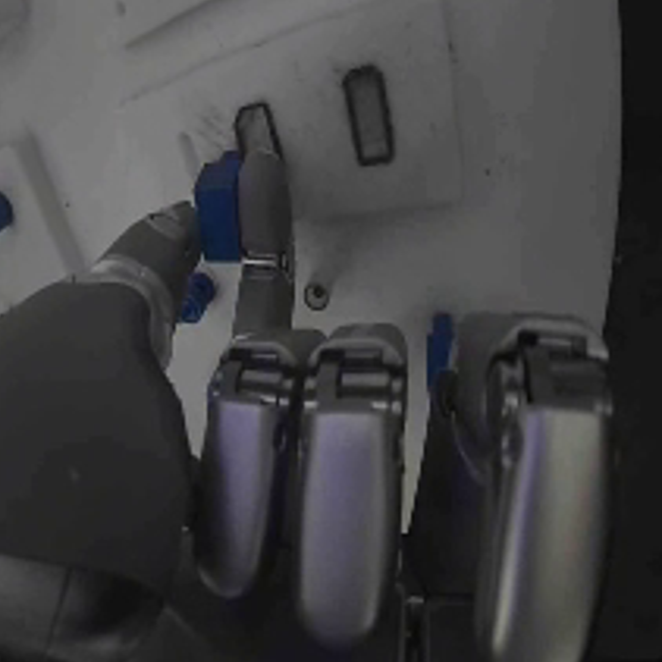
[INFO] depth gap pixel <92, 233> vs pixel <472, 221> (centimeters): 4
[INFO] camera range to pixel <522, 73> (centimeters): 11
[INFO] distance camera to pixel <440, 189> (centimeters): 13
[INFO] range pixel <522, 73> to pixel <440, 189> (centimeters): 4
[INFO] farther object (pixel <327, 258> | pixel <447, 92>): pixel <327, 258>
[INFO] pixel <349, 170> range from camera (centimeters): 13
